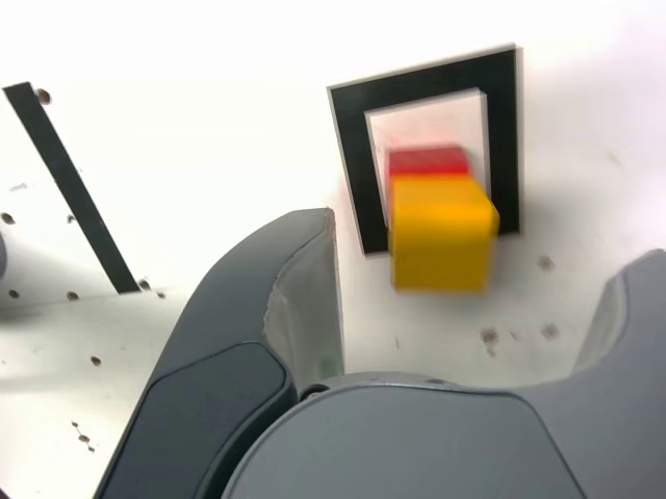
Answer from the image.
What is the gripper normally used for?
Grasping and moving objects

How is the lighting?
The scene is very bright, with the white surface looking overexposed.

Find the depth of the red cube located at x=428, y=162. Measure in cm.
20.3 centimeters.

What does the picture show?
A grey robotic gripper is open over a white surface with black markings, with a yellow-orange block and a red block between its fingers.

